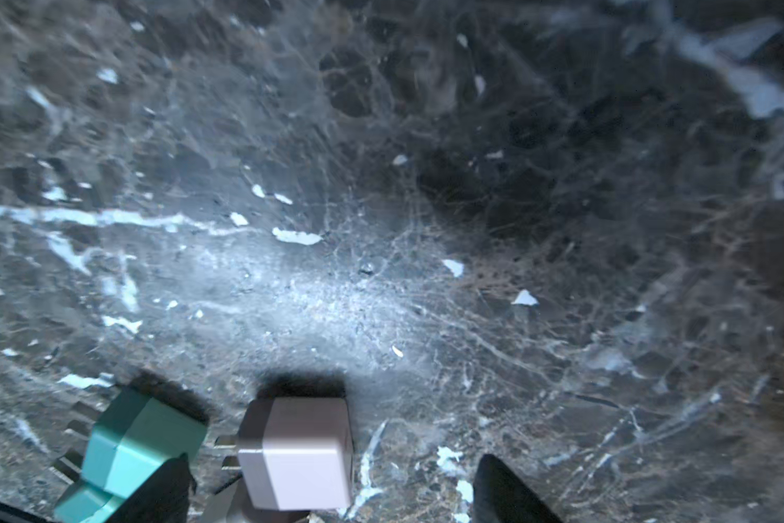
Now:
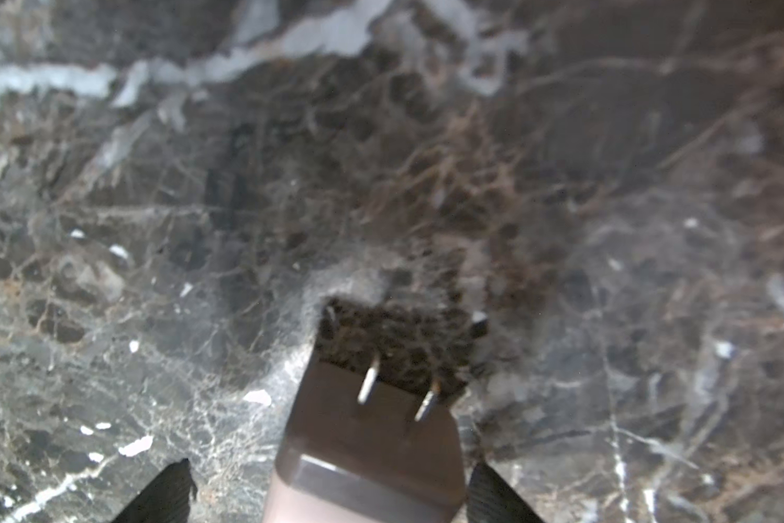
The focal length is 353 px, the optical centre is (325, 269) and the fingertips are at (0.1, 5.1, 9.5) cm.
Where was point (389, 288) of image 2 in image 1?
[617, 257]
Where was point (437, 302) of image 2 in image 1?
[632, 285]
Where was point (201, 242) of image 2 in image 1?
[546, 134]
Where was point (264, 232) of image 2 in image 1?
[592, 165]
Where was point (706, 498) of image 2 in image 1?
[628, 471]
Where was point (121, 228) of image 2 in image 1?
[502, 70]
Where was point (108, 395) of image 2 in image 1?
[323, 180]
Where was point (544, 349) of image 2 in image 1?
[649, 348]
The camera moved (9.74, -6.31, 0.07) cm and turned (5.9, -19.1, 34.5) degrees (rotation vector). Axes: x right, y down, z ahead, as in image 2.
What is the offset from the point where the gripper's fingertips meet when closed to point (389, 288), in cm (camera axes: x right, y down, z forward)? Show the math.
Same point in image 1: (617, 257)
Lens distortion: small
Corrected for the turn = (617, 257) rotated by (-5.9, 19.1, -34.5) degrees = (795, 22)
Shift in x = 795 - 389 = 406 px
Pixels from centre = 795 - 325 = 470 px
Depth = (focal length × move right - pixels from centre × move ahead) / shift = (353 × 9.74 - 470 × 0.07) / 406 = (3438.22 - 32.9) / 406 = 3405.32 / 406 = 8.4 cm
Right of the camera = (x - centre x) × depth / focal length = (389 - 325) × 8.4 / 353 = 1.5 cm
Down from the camera = (y - centre y) × depth / focal length = (288 - 269) × 8.4 / 353 = 0.5 cm
From the fingertips = (right, down, depth) - fingertips = (1.5, 0.5, 8.4) - (0.1, 5.1, 9.5) = (1.4, -4.6, -1.1) cm
Would the fingertips close on that exact spot? no
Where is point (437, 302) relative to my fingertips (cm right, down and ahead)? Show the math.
Same point in image 1: (632, 285)
Lens distortion: small
Corrected for the turn = (632, 285) rotated by (-5.9, 19.1, -34.5) degrees = (852, 34)
Shift in x = 852 - 437 = 415 px
Pixels from centre = 852 - 325 = 527 px
Depth = (focal length × move right - pixels from centre × move ahead) / shift = (353 × 9.74 - 527 × 0.07) / 415 = (3438.22 - 36.89) / 415 = 3401.33 / 415 = 8.2 cm
Right of the camera = (x - centre x) × depth / focal length = (437 - 325) × 8.2 / 353 = 2.6 cm
Down from the camera = (y - centre y) × depth / focal length = (302 - 269) × 8.2 / 353 = 0.8 cm
From the fingertips = (right, down, depth) - fingertips = (2.6, 0.8, 8.2) - (0.1, 5.1, 9.5) = (2.5, -4.3, -1.3) cm
Would the fingertips close on that exact spot? no
